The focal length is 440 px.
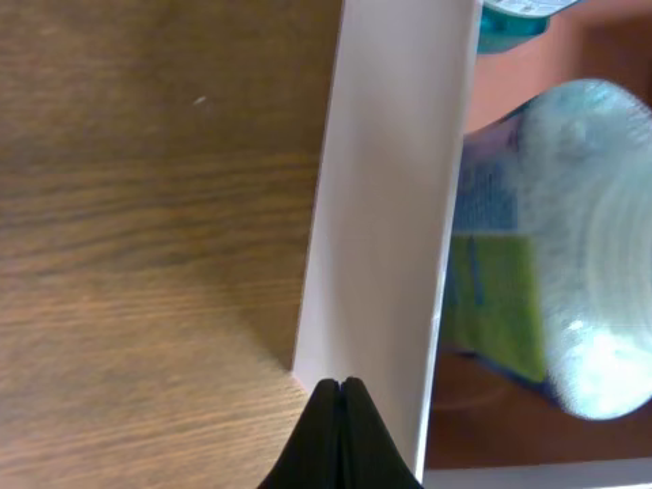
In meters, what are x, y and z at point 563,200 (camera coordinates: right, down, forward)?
(0.052, -0.010, 0.094)

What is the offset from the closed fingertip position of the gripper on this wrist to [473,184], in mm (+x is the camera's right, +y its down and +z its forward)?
(36, -50, 19)

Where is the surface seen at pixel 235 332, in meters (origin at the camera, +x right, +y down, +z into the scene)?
(-0.035, 0.034, 0.171)

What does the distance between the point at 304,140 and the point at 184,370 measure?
0.100 meters

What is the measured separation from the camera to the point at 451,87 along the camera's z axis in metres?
0.103

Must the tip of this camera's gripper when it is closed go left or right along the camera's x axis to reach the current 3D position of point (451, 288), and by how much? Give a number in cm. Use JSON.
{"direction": "right", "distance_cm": 3.3}

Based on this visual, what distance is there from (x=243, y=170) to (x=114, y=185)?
0.045 m

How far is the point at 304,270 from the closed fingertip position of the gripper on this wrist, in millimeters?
89

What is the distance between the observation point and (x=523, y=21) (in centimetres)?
17.2

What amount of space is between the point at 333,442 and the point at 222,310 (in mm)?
110

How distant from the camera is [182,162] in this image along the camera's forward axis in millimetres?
163

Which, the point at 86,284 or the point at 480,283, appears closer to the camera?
the point at 480,283

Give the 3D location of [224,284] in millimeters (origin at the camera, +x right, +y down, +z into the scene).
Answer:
(-38, 15, 169)

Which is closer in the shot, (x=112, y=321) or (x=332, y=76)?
(x=112, y=321)

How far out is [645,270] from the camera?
7.9cm

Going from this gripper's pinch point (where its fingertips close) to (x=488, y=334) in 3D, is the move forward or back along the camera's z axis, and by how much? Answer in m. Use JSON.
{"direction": "forward", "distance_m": 0.020}

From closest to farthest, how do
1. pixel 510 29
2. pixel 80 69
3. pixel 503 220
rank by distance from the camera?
1. pixel 503 220
2. pixel 80 69
3. pixel 510 29

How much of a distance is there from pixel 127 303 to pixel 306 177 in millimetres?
81

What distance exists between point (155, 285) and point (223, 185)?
44 mm

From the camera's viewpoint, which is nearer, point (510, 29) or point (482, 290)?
point (482, 290)

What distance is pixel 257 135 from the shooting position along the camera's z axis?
17.2cm

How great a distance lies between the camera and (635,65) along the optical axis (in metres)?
0.232

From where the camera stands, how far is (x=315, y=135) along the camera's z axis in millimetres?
180

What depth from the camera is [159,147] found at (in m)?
0.160

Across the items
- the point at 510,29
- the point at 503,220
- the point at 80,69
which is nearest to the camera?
the point at 503,220

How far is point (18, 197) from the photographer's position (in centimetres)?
14.6

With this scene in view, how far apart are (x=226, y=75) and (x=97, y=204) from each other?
6.6cm
